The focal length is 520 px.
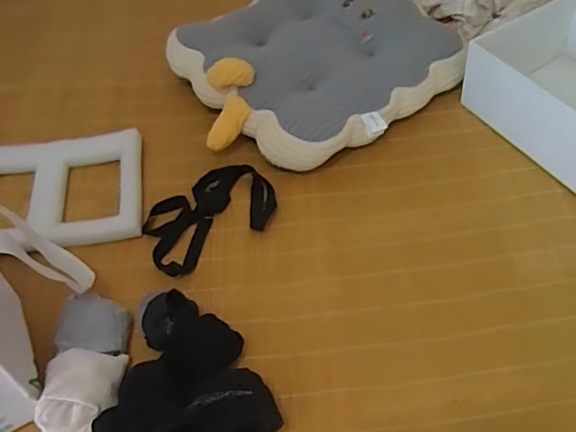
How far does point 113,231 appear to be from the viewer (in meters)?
0.752

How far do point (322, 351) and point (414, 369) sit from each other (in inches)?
4.40

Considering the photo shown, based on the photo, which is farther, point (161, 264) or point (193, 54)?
point (193, 54)

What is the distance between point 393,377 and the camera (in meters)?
0.596

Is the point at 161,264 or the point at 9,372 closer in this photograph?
the point at 9,372

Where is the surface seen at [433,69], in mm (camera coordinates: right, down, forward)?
(246, -247, 868)

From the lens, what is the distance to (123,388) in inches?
22.73

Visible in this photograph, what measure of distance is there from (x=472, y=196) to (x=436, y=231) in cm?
8.7

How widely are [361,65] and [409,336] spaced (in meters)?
0.482

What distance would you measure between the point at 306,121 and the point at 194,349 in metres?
0.375

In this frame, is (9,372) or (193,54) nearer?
(9,372)

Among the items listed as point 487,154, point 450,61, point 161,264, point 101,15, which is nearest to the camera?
point 161,264

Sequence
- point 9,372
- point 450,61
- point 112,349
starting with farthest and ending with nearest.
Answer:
point 450,61 → point 112,349 → point 9,372

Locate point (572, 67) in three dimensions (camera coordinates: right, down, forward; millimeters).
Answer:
(504, -263, 900)

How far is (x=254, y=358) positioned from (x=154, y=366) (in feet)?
0.398

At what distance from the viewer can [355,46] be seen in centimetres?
90.4

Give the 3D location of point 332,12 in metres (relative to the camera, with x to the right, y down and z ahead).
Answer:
(0.082, -0.364, 0.941)

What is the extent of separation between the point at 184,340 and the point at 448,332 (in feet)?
1.059

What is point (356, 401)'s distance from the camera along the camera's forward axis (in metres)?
0.583

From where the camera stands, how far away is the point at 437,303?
64.3 centimetres

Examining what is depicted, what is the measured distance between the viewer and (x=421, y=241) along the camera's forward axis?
0.699 meters

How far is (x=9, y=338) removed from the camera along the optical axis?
22.49 inches

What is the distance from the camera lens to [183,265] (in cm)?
71.7
